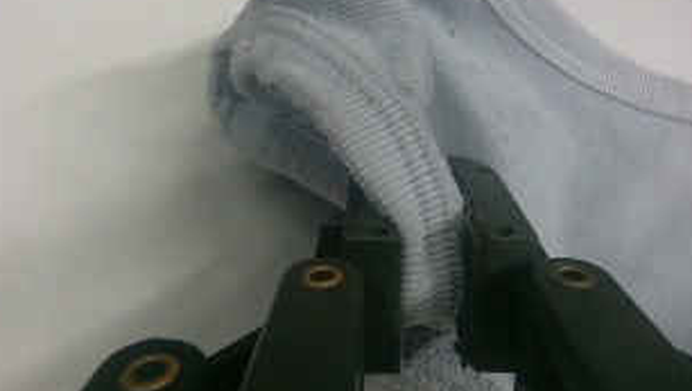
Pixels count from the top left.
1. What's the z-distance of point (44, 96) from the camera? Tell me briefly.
Roughly 0.157 metres from the viewpoint.
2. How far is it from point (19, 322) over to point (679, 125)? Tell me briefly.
That's roughly 0.227 metres.
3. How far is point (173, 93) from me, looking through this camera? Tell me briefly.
Looks like 0.169 metres.
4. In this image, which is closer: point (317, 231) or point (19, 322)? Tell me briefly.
That's point (19, 322).
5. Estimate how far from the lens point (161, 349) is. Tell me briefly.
Roughly 0.063 metres.
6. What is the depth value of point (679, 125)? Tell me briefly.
The depth is 0.184 metres.
